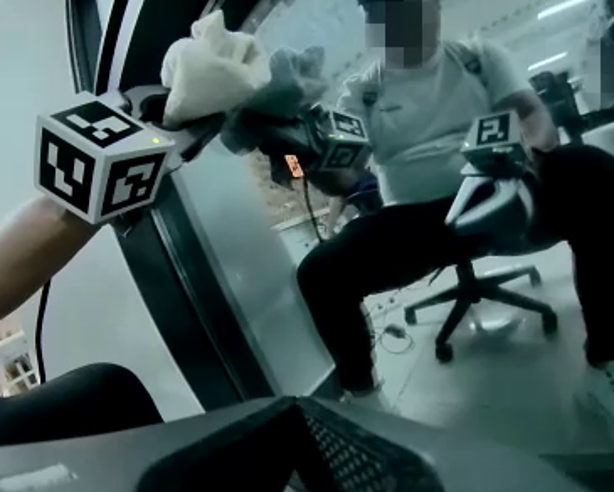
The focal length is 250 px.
From where the picture was taken, point (x=110, y=342) is about 0.447 meters away.
From where the picture was taken, point (x=160, y=127) is about 0.226 meters away.
From where the picture was taken, the cloth near (x=204, y=69) is about 0.182 meters away.
From where the picture was taken, point (x=204, y=258) is about 0.628 meters away.
From where the picture was taken, point (x=115, y=280) is about 0.489 meters away.
From where the picture was taken, point (x=211, y=68) is about 0.183 meters away.
From where the picture was taken, point (x=503, y=369) is about 0.580 meters away.
A straight line from the cloth near (x=204, y=69) to point (x=110, y=342) would be 0.568 meters long.
